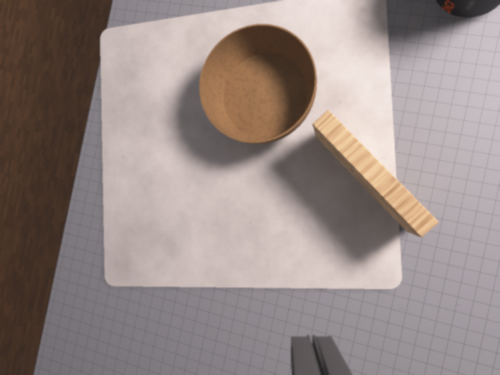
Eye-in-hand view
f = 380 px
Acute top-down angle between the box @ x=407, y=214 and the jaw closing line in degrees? 48°
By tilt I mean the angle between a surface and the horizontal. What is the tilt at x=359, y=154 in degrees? 0°
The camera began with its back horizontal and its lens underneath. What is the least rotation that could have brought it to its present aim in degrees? 13°
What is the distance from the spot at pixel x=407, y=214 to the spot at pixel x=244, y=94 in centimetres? 22.3 centimetres
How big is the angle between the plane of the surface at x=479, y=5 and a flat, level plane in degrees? 90°
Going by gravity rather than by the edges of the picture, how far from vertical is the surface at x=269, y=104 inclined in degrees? 90°
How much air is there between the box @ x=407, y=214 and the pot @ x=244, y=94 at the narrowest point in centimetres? 1.5 centimetres
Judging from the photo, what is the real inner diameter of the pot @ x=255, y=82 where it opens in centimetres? 12.0 centimetres
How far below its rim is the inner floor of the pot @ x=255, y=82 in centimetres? 4.5 centimetres
